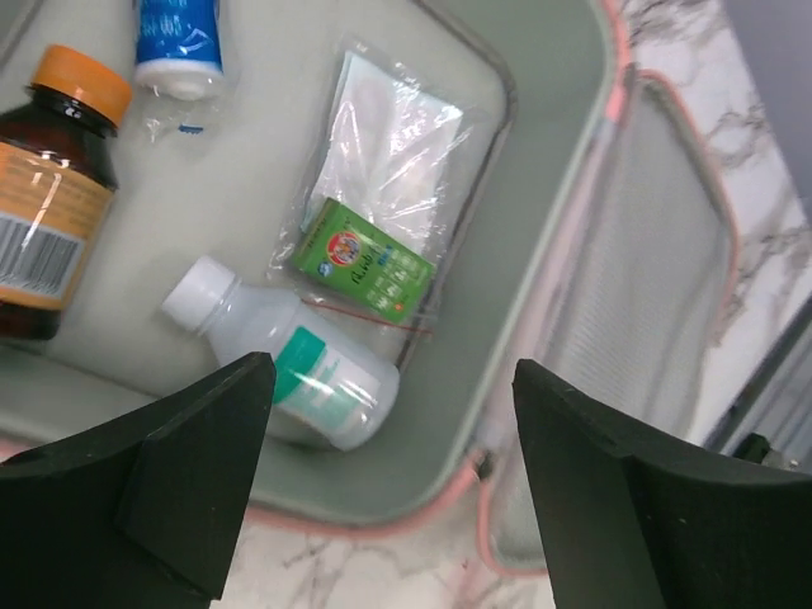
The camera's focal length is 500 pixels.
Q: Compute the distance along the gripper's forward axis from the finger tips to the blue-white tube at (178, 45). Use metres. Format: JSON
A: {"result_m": 0.111}
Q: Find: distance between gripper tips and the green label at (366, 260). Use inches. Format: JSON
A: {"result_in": 3.4}
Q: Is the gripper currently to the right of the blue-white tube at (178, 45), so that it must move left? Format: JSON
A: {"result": true}
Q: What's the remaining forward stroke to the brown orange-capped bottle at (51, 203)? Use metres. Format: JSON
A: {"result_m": 0.049}
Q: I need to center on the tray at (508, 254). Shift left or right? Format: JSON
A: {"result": "right"}
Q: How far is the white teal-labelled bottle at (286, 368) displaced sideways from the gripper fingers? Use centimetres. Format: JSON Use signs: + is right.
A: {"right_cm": -4.2}
